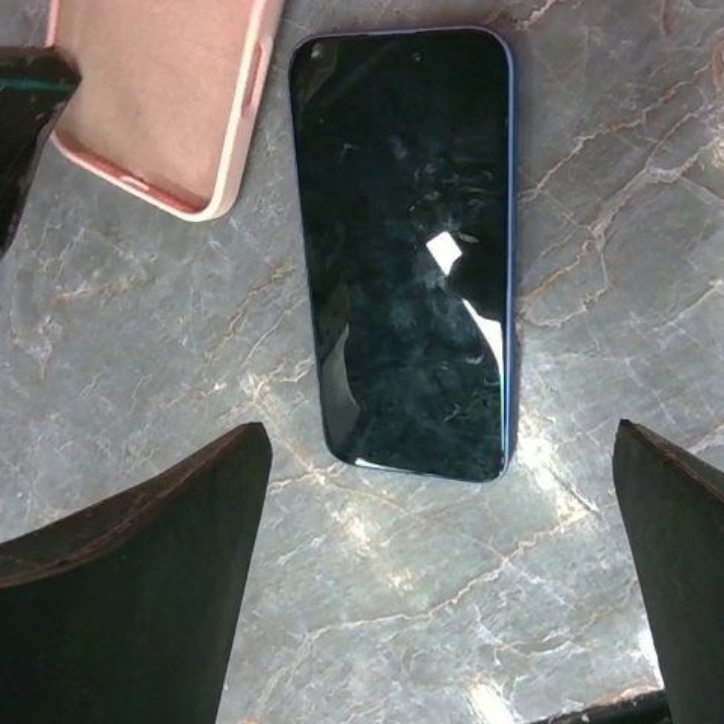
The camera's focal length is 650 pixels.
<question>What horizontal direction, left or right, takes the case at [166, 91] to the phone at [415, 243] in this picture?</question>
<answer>right</answer>
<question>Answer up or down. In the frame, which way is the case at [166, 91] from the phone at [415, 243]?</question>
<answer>up</answer>
